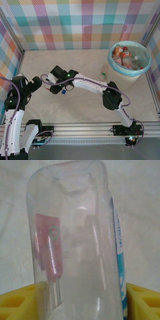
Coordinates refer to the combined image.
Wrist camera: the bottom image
Input: How far off is the spot at [152, 228] from whoever took this picture?
Output: 22.0 cm.
Input: Along the viewing direction, how far away is the spot at [5, 235]?
Output: 26.4 cm.
Input: What's the z-distance of the spot at [22, 307] from the camera?
Output: 6.1 cm.
